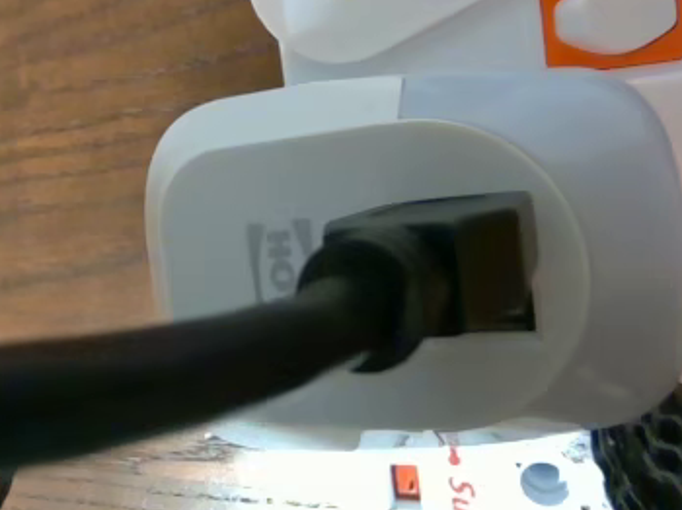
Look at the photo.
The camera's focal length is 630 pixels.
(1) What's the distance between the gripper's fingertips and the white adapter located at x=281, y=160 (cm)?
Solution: 4.5
